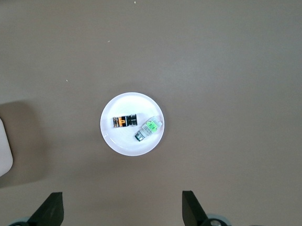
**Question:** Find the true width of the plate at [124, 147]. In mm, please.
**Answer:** 185 mm.

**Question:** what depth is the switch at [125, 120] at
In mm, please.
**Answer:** 574 mm.

